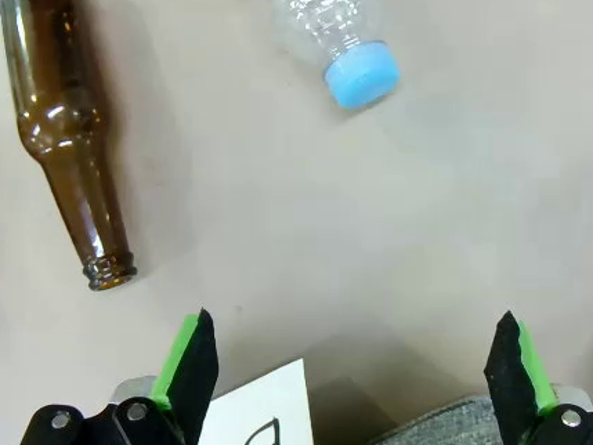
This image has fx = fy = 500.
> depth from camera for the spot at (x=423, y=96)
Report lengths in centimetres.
24
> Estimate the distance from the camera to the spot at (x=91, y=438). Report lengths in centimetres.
9
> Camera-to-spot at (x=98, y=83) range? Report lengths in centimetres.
26
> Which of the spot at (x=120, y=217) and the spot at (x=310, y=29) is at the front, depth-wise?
spot at (x=310, y=29)
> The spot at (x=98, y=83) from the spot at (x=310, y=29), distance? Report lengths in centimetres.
13
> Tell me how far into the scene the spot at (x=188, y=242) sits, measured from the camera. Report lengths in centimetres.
26
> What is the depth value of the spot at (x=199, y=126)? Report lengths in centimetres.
26
